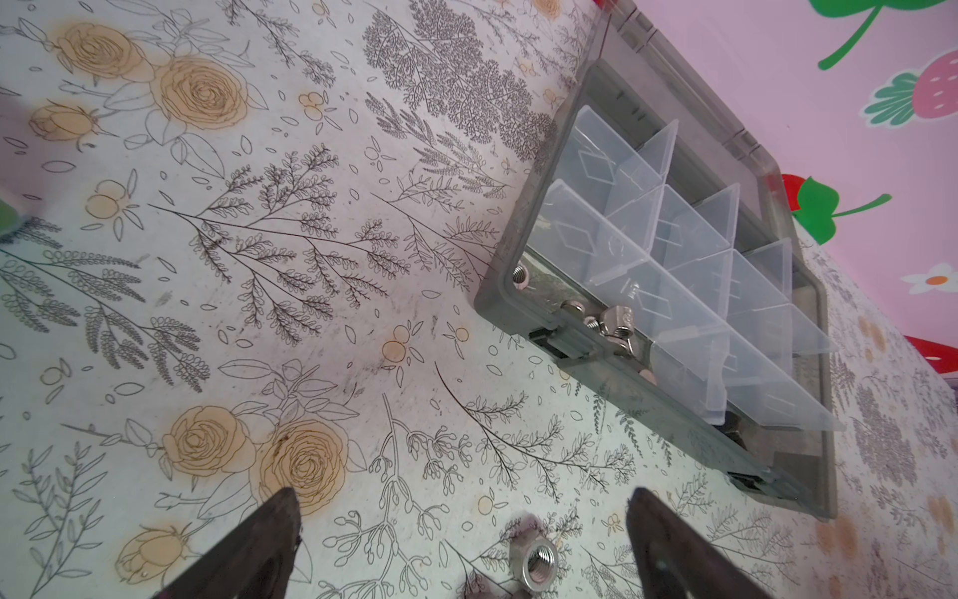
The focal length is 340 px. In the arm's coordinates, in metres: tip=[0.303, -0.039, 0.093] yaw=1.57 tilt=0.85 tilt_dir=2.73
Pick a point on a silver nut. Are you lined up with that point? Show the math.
Silver nut: pixel (539, 562)
Going straight down, the gripper lands at: (390, 471)
Offset right in the picture ≈ 0.082 m
Offset up in the picture ≈ -0.048 m
Picture right, in the arm's axes = (cos(yaw), sin(yaw)) = (cos(1.57), sin(1.57)) = (0.001, 1.000)
Picture up, in the arm's axes = (-sin(yaw), cos(yaw)) = (-1.000, 0.001)
Move = offset right × picture right + offset up × picture up = 0.082 × (0.001, 1.000) + (-0.048) × (-1.000, 0.001) = (0.048, 0.082) m
Goal = tip + move = (0.303, -0.039) + (0.048, 0.082) = (0.351, 0.043) m
Length of the move = √(0.048² + 0.082²) = 0.095 m
Lined up (within 0.02 m)? 0.095 ≥ 0.02, so no
